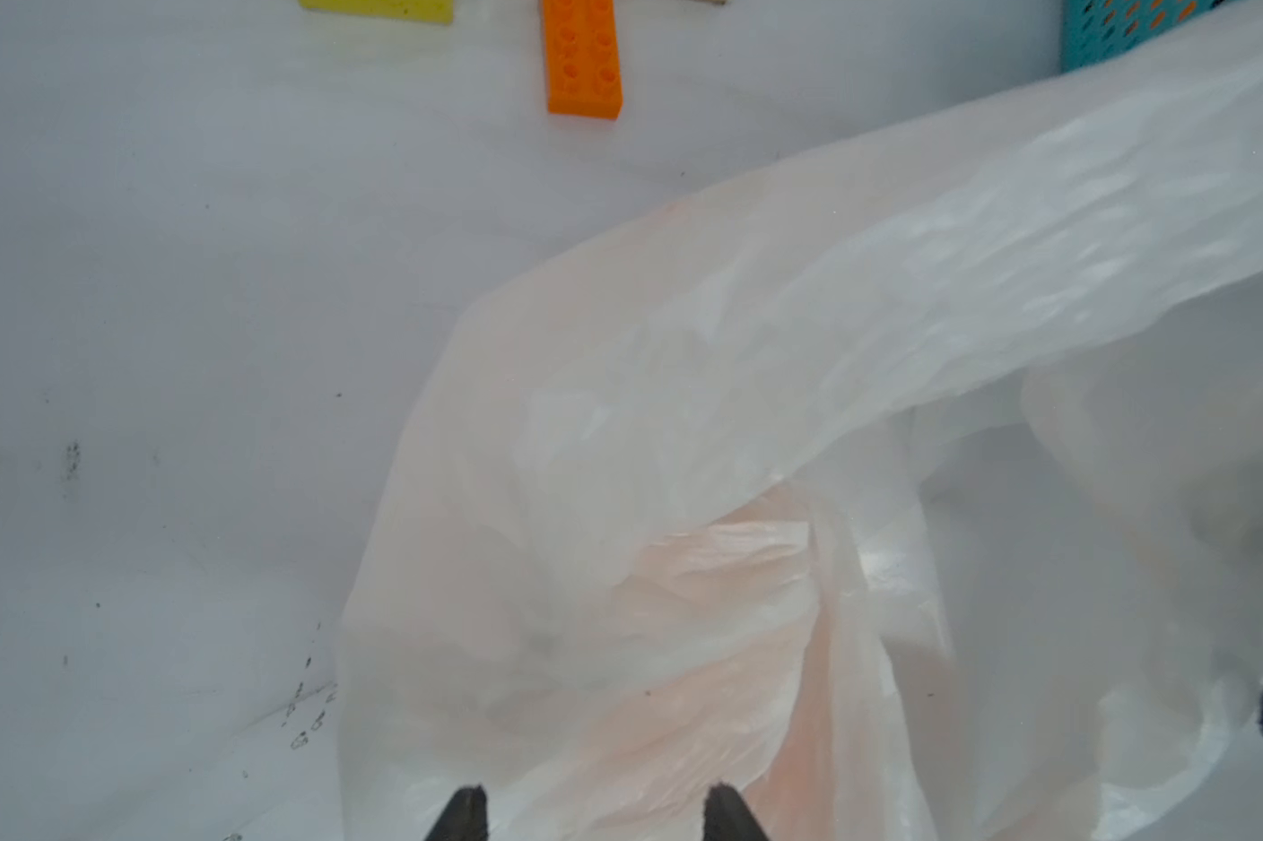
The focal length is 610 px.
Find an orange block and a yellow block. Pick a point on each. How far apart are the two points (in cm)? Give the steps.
Orange block: pixel (584, 86), depth: about 25.7 cm
Yellow block: pixel (405, 0), depth: about 24.3 cm
Difference across the image: about 7.6 cm
Depth difference = 25.7 - 24.3 = 1.4 cm
Distance = sqrt(difference across the image^2 + depth difference^2) = sqrt(7.6^2 + 1.4^2) = 7.7 cm
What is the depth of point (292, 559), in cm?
21.2
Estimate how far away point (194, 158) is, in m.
0.22
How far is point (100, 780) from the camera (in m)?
0.19
